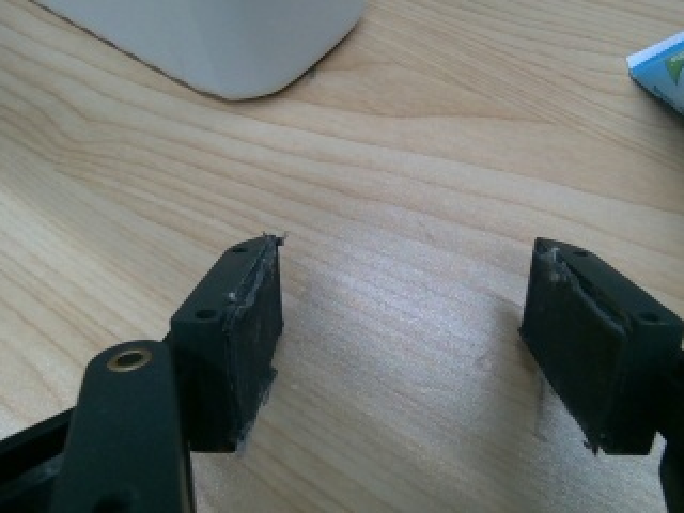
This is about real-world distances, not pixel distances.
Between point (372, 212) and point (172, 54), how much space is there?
0.248ft

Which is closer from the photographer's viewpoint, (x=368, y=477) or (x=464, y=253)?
(x=368, y=477)

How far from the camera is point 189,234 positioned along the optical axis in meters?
0.124

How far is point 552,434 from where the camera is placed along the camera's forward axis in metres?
0.095

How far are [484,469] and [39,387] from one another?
9.8 centimetres

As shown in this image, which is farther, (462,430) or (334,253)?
(334,253)

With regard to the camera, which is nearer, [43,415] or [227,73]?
[43,415]

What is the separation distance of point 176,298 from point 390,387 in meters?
0.056

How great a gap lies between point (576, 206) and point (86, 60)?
16.2cm

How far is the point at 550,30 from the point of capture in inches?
6.25

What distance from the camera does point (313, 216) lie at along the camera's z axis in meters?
0.125

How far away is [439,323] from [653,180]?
3.03 inches

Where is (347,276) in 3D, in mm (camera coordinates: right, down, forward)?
(2, 5, 116)

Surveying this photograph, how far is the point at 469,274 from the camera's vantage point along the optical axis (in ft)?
0.375

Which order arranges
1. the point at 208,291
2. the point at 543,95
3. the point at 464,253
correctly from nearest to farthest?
1. the point at 208,291
2. the point at 464,253
3. the point at 543,95

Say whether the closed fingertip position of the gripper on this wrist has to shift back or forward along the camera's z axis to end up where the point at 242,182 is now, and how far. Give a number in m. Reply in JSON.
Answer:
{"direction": "forward", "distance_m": 0.019}

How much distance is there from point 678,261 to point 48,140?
0.179 metres

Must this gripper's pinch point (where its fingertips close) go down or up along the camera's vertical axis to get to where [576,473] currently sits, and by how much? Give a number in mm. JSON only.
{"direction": "down", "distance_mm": 38}

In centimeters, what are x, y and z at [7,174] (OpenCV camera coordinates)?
(-9.5, -2.3, 13.6)

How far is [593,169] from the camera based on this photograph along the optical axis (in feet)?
0.422

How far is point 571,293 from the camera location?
3.04 inches

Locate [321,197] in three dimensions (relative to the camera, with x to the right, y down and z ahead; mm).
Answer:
(-5, -16, 127)

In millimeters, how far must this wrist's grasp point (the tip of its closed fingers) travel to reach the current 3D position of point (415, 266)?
7

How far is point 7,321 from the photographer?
114 mm

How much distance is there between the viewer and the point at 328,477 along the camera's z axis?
9.4cm

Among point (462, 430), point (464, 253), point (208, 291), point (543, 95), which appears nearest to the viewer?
point (208, 291)

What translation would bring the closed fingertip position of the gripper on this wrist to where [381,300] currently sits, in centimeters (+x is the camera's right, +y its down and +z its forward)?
(-0.5, 0.4, 0.0)
